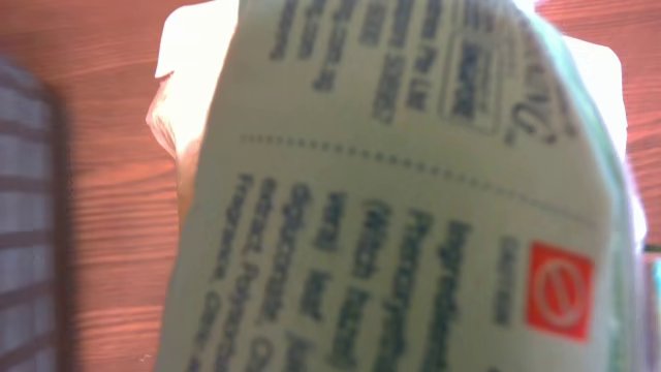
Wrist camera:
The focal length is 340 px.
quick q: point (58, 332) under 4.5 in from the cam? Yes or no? No
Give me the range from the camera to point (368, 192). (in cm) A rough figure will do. It's roughly 6 cm from the lens.
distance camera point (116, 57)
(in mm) It's 295 mm away.
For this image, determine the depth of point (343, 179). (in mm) 61 mm from the camera.
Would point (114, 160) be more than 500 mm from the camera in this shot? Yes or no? No
